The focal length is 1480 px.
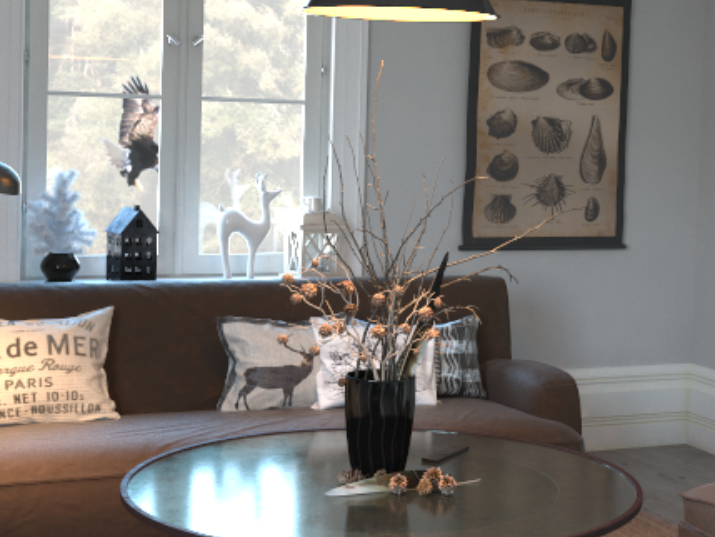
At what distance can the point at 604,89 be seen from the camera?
6210mm

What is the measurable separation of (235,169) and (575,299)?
1588mm

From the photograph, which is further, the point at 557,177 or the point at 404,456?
the point at 557,177

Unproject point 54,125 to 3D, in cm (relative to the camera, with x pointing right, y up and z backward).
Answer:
(-110, 53, -553)

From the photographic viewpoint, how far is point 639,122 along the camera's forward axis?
6.33m

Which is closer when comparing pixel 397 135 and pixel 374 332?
pixel 374 332

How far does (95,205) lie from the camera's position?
18.4 ft

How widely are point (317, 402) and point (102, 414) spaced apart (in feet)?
2.31

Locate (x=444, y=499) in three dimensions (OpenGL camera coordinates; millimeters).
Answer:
(212, -558, -3611)

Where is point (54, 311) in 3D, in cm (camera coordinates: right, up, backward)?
(-98, -13, -494)

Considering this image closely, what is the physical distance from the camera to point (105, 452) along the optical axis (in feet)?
14.4

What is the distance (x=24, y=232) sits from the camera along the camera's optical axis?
5544 mm

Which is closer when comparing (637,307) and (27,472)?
(27,472)

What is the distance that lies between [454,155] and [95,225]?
146 cm

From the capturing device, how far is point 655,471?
19.7ft

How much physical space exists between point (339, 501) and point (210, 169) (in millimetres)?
2408

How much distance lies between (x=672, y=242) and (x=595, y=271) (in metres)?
0.41

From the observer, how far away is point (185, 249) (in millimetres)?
5736

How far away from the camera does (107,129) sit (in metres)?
5.59

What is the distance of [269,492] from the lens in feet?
12.0

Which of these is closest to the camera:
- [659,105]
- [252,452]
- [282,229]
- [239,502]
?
[239,502]

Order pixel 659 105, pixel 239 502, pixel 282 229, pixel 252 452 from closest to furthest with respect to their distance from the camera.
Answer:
pixel 239 502
pixel 252 452
pixel 282 229
pixel 659 105

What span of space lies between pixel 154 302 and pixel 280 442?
3.38 feet
